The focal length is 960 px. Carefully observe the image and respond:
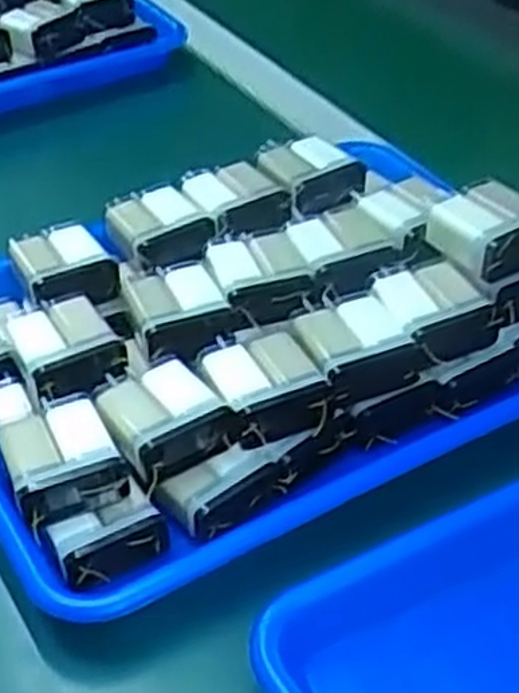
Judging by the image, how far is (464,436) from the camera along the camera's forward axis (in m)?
0.445

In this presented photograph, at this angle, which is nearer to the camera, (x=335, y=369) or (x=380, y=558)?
(x=380, y=558)

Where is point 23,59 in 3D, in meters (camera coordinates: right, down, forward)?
(-0.185, -0.222, 0.766)

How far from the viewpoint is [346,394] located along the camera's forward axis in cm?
45.4

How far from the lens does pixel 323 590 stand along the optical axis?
37.8cm

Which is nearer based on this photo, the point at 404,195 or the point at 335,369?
the point at 335,369

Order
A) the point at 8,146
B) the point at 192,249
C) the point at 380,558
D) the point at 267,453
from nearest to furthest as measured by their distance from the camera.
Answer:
the point at 380,558, the point at 267,453, the point at 192,249, the point at 8,146

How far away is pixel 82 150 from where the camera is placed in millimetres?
756

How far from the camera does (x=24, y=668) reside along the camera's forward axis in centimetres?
37.7

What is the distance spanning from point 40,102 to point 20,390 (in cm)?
35.5

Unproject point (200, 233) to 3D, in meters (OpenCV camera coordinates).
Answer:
(-0.033, -0.062, 0.546)

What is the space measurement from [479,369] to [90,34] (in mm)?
467

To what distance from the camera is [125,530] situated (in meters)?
0.399

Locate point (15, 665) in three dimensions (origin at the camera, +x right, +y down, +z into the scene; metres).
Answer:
(-0.100, 0.131, 0.377)

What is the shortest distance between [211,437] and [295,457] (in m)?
0.041

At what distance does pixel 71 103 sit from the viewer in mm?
763

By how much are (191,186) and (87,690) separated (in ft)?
1.007

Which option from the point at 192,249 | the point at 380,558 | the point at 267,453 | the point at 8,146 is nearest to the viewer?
the point at 380,558

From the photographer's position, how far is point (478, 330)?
0.488m

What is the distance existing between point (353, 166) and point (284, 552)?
0.877 ft

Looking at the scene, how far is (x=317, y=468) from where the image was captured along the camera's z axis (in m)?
0.451

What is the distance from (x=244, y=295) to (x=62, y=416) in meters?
0.123

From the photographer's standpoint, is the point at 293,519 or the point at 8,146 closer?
the point at 293,519
